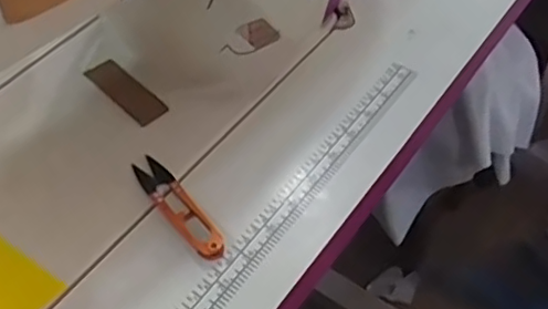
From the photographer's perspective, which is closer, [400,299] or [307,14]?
[307,14]

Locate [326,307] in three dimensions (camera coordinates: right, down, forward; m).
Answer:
(0.091, 0.264, 1.154)

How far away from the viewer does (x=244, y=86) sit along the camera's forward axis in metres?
0.532

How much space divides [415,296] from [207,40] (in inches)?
33.68

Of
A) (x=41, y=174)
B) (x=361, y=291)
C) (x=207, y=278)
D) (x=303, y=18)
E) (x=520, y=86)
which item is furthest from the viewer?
(x=361, y=291)

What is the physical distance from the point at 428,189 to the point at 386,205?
7.1cm

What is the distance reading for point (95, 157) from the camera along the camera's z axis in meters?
0.491

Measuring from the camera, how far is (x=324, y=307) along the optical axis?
3.794ft

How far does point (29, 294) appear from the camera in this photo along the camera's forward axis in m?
0.423

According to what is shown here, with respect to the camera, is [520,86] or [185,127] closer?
[185,127]

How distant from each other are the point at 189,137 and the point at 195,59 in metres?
0.061

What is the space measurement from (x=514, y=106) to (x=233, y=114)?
582 mm

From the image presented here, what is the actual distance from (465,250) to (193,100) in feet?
2.642

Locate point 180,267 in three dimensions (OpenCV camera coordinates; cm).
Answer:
(-6.0, 7.3, 43.3)

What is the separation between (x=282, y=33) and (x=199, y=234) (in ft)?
0.604

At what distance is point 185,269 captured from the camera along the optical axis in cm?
43.1

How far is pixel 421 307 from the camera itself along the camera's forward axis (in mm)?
1223

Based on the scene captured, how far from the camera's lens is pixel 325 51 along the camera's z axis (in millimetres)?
567

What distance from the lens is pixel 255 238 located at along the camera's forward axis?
44.3 cm

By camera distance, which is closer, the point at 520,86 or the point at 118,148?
the point at 118,148

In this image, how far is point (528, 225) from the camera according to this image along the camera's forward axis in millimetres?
1142

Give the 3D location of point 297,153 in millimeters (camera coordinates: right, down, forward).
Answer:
(20, -1, 568)

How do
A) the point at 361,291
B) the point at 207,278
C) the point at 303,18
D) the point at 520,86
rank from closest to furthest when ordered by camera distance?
1. the point at 207,278
2. the point at 303,18
3. the point at 520,86
4. the point at 361,291
